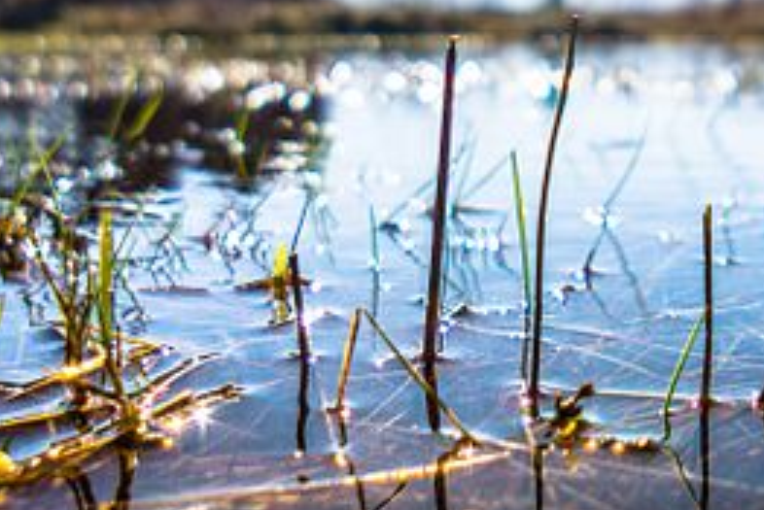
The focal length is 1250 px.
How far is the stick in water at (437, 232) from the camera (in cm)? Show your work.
Opposite edges: (444, 47), (427, 423)
Physical size: about 14.2 cm
Size in the image = sqrt((444 - 427)^2 + (423 - 47)^2) = 376 px
Distance from the camera = focal length * physical size / size in the image = 1250 * 14.2 / 376 = 47.2 cm
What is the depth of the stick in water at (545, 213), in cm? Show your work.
Opposite edges: (570, 21), (527, 413)
Physical size: about 14.5 cm
Size in the image = sqrt((570 - 527)^2 + (413 - 21)^2) = 394 px
Distance from the camera = focal length * physical size / size in the image = 1250 * 14.5 / 394 = 46.0 cm
